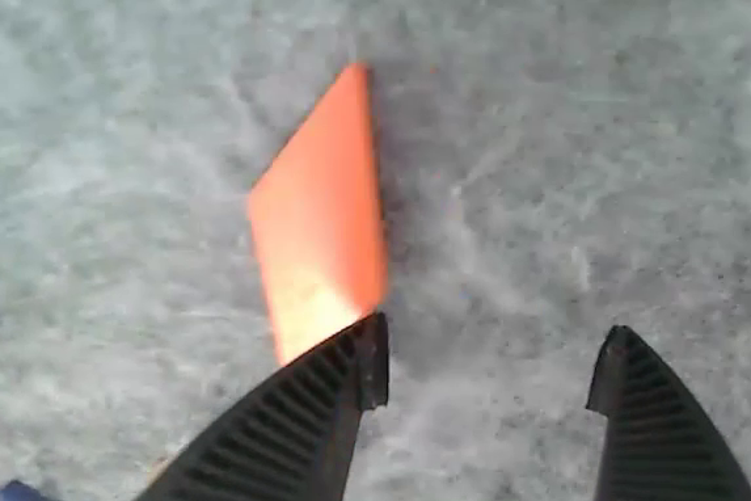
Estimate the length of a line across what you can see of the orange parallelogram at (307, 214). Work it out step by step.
Actual span ≈ 2.9 cm
Endpoints: (251, 221), (381, 207)
Span in the image = √((381 - 251)² + (221 - 207)²) = 131 px
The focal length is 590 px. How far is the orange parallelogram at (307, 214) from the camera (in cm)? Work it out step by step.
Depth = focal length × actual span / span in the image = 590 × 2.9 / 131 = 13.1 cm
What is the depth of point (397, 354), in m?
0.136
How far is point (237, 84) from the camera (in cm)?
12.0
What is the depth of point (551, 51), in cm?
11.2
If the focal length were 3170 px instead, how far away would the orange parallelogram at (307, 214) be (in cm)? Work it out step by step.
Depth = focal length × actual span / span in the image = 3170 × 2.9 / 131 = 70.2 cm
